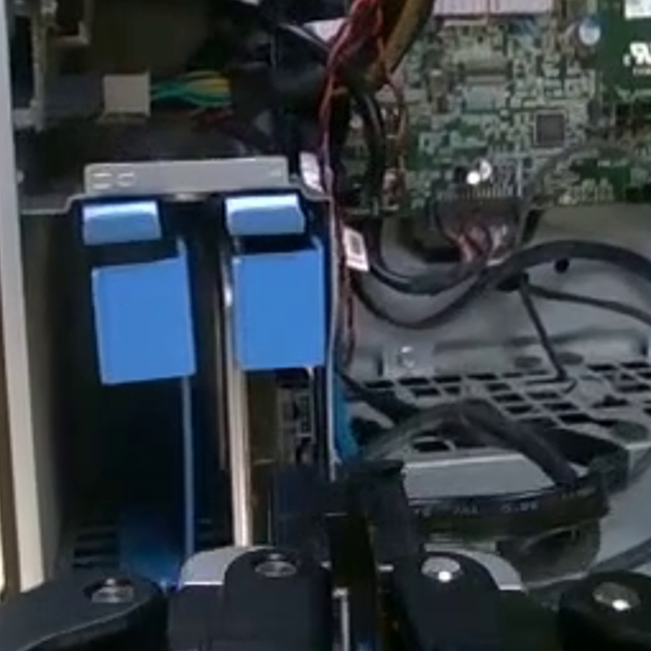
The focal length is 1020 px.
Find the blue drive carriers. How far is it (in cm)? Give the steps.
Location: (141, 312)
Edge pixels: (129, 202), (150, 379)
Span in pixels = sqrt((150 - 129)^2 + (379 - 202)^2) = 178 px
Actual span: about 4.0 cm
Distance = focal length * actual span / span in pixels = 1020 * 4.0 / 178 = 22.9 cm
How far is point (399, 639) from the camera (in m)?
0.10
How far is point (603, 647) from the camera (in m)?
0.09
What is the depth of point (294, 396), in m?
0.23
